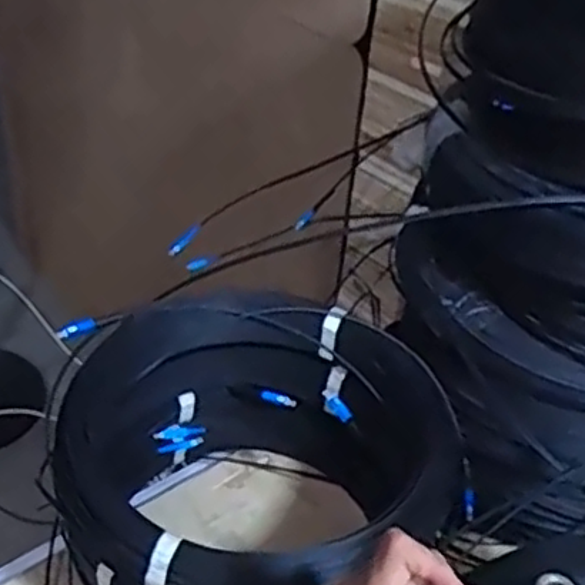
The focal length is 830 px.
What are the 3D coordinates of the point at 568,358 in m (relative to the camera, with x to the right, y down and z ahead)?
(0.222, 0.056, 0.690)

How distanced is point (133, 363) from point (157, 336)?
3.3 cm

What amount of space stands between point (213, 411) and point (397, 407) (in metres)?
0.203

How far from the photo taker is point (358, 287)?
1.316m

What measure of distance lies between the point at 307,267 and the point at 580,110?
2.303 feet

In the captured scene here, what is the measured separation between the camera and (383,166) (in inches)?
49.36

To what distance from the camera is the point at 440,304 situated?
0.746 metres

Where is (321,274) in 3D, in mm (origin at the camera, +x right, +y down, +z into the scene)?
(43, -25, 1308)

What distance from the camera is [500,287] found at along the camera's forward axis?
0.703m

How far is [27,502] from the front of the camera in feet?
5.643

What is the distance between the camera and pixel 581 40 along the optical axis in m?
0.616

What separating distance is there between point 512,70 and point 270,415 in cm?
37.7

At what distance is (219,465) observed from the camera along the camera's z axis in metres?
0.839

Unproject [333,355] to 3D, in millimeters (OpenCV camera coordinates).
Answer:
(36, 59, 756)

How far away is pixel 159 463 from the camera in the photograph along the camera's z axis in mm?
801

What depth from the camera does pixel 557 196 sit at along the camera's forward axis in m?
0.636

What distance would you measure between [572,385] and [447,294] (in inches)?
5.05

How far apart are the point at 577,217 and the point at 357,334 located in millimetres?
203
